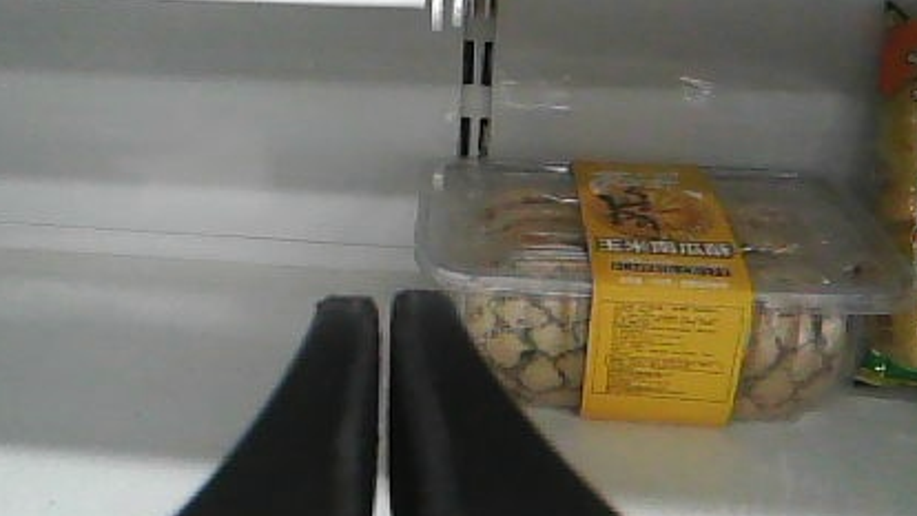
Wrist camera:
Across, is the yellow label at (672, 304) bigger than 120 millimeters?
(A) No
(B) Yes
A
